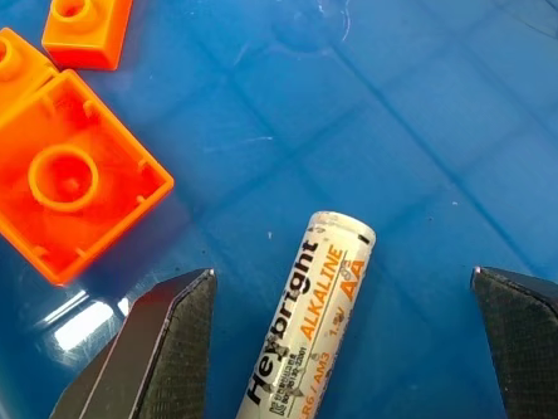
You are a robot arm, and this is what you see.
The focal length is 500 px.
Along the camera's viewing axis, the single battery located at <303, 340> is 9.9 cm out.
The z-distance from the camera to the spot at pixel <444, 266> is 11.6 cm.
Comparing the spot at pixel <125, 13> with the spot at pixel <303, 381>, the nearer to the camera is the spot at pixel <303, 381>.
